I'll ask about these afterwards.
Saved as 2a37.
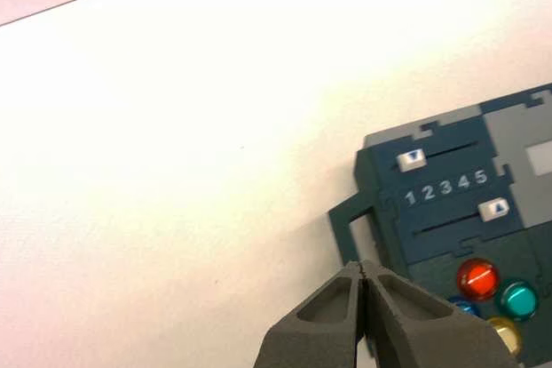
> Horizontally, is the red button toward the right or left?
right
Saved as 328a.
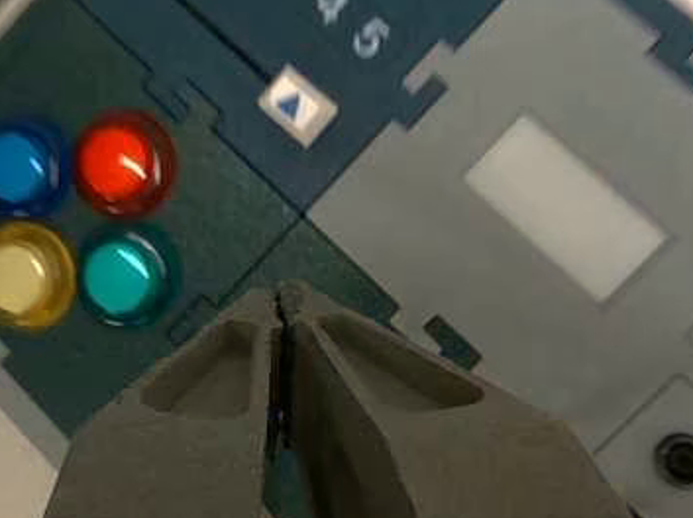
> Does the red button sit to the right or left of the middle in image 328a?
left
